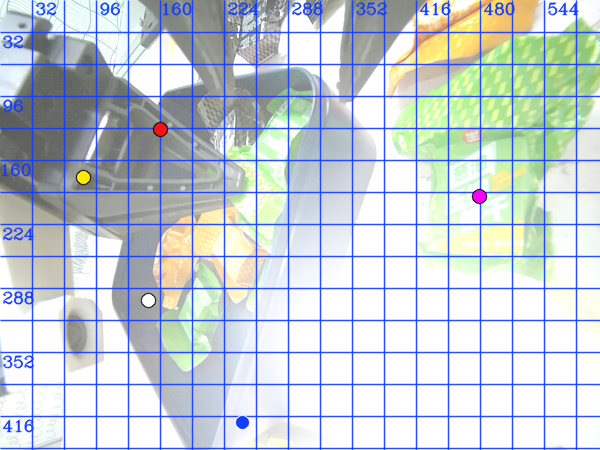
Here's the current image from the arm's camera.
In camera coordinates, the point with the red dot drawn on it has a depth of 5.2 inches.
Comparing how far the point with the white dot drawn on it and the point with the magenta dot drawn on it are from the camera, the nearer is the point with the magenta dot drawn on it.
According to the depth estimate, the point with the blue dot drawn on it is 4.6 inches from the camera.
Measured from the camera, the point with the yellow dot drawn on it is 4.3 inches away.
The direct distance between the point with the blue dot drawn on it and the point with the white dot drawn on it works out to 6.9 inches.
